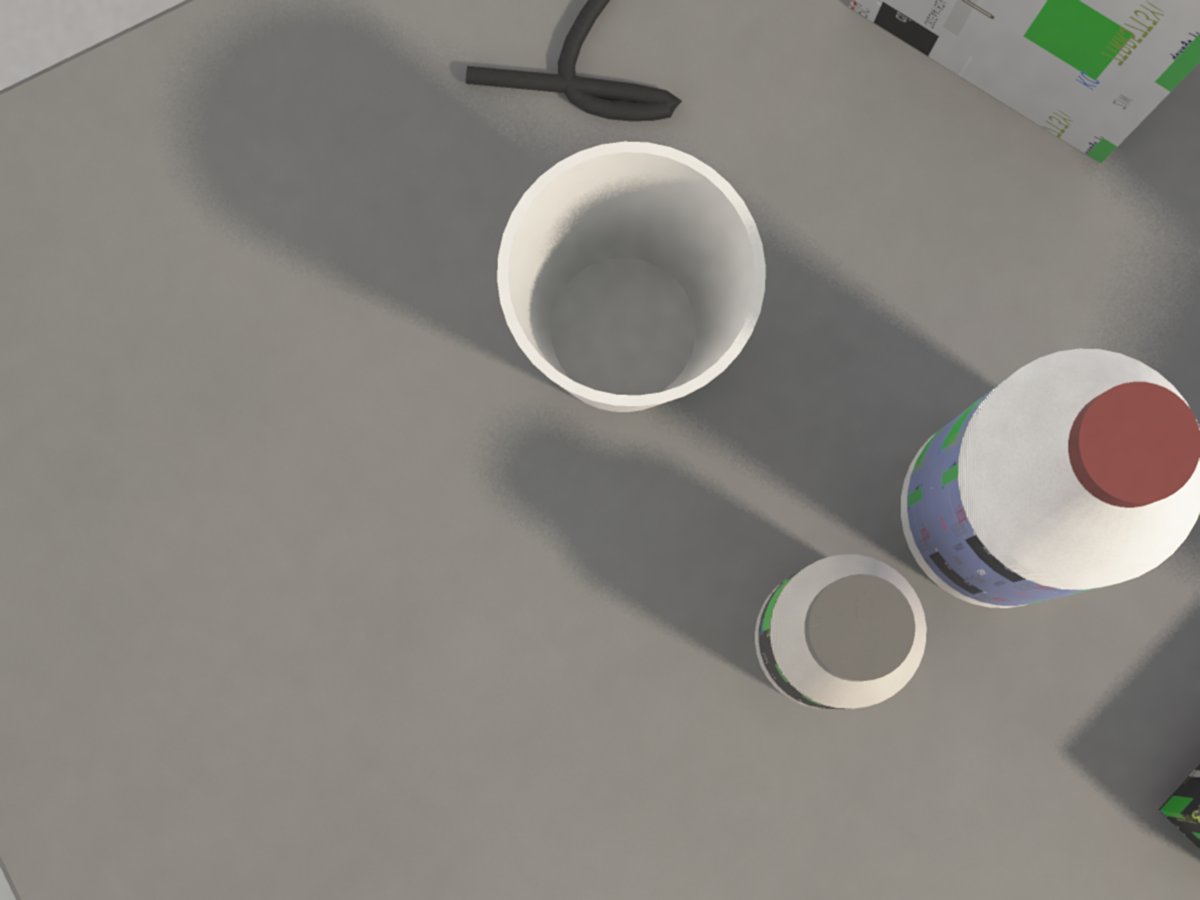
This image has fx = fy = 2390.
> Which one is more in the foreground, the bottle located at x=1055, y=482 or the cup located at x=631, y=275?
bottle
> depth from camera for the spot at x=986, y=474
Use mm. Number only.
634
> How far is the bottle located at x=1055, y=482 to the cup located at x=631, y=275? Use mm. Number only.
207
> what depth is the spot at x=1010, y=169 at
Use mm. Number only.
786
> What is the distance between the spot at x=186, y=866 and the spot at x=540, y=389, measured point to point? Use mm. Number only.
189
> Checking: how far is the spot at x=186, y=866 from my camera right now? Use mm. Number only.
757
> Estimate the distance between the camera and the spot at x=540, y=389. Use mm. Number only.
776
